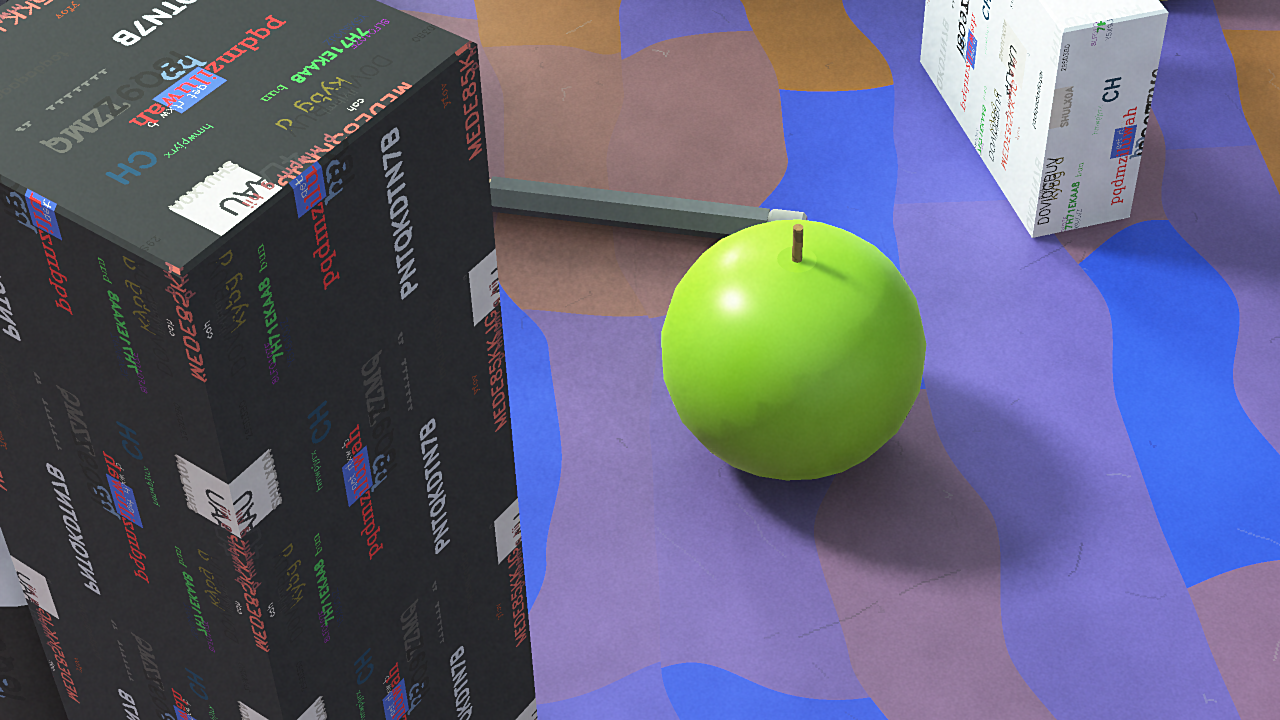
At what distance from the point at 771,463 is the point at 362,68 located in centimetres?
20.6

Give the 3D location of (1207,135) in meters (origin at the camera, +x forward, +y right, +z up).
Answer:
(0.631, 0.169, 0.067)

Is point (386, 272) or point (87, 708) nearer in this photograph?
point (386, 272)

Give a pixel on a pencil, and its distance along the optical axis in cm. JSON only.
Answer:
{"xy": [628, 209], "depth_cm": 59.9}

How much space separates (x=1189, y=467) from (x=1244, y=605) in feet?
0.147

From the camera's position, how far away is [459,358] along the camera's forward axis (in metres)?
0.373

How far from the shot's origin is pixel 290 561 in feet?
1.160

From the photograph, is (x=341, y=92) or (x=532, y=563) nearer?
(x=341, y=92)

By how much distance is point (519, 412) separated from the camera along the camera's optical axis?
1.819 feet

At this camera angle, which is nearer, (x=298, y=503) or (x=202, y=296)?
(x=202, y=296)

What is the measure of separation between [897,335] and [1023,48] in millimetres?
115

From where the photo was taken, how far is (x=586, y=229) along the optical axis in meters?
0.606

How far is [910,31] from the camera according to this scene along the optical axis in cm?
67.0

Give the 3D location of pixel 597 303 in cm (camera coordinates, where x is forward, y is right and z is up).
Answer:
(58.4, -1.2, 1.6)

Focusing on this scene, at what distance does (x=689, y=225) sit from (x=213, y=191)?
296mm

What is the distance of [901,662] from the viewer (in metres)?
0.494

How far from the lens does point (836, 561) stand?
51.6 centimetres

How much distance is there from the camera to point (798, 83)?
65.2 centimetres
